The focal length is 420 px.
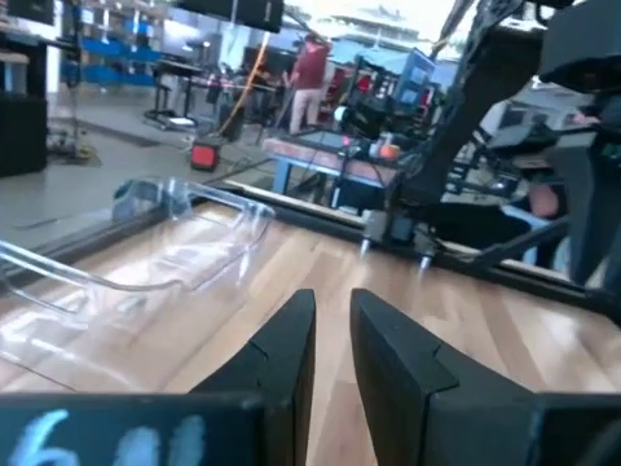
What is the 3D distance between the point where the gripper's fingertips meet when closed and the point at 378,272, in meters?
0.566

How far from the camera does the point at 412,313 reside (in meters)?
0.554

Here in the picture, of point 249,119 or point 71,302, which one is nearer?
point 71,302

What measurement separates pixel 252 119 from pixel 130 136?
1336 mm

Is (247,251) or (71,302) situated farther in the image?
(247,251)

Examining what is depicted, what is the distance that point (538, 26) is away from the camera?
456mm

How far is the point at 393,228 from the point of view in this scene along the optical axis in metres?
0.758

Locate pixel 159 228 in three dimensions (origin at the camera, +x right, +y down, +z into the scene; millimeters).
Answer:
(-227, -7, 624)

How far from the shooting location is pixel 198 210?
742 mm

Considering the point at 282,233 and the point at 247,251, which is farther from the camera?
the point at 282,233

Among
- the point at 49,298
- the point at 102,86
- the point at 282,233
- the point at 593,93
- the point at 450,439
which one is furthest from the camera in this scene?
the point at 102,86

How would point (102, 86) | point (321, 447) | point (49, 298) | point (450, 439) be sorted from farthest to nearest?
point (102, 86), point (49, 298), point (321, 447), point (450, 439)

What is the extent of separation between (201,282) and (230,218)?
25.9 cm

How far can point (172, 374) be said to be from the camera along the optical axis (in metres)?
0.343

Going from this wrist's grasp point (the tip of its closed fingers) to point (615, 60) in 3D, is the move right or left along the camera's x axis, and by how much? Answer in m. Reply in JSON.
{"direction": "right", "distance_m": 0.137}

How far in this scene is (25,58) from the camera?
9.909 feet

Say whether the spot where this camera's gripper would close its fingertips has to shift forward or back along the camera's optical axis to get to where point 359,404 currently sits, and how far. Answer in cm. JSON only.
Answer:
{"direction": "forward", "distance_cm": 25.4}

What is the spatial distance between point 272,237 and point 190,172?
3.629 m

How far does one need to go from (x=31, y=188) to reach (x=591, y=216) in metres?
3.628

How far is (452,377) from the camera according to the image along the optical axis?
63 millimetres

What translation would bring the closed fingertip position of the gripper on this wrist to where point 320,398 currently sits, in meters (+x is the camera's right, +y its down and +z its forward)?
(0.001, 0.122, 0.250)

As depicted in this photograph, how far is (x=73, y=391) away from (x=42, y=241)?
240 mm

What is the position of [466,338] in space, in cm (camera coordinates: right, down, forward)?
(19.3, 13.0, 52.2)

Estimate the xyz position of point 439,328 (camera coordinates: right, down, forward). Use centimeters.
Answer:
(16.2, 12.0, 53.2)

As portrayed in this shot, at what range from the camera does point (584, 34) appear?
20.7cm

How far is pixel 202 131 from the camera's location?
14.436ft

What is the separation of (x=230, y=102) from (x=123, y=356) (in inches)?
167.05
